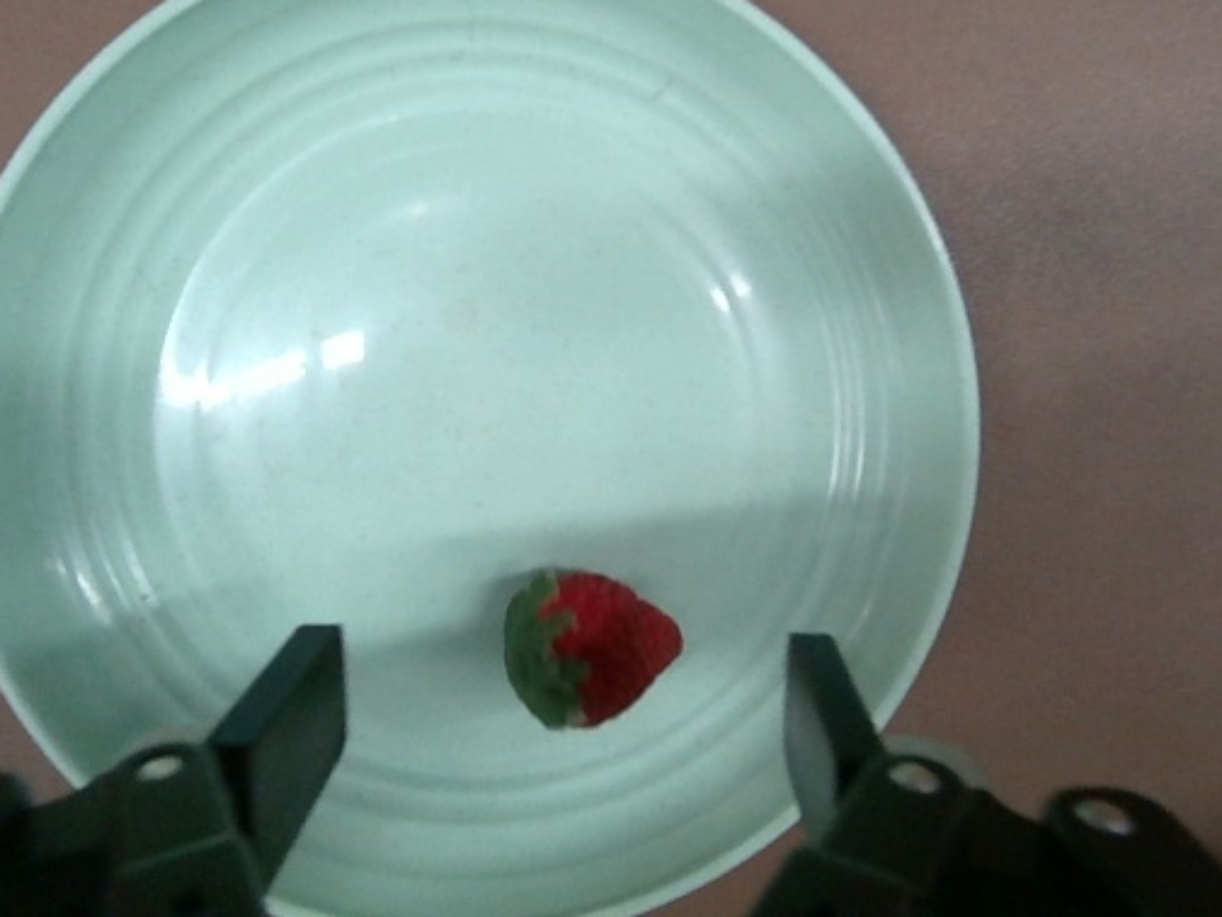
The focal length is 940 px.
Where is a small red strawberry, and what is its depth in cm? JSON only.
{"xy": [585, 644], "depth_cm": 18.0}
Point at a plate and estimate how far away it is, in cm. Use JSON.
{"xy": [457, 255], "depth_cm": 19.9}
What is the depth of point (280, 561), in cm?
19.9
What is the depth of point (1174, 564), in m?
0.22
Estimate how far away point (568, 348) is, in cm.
20.1
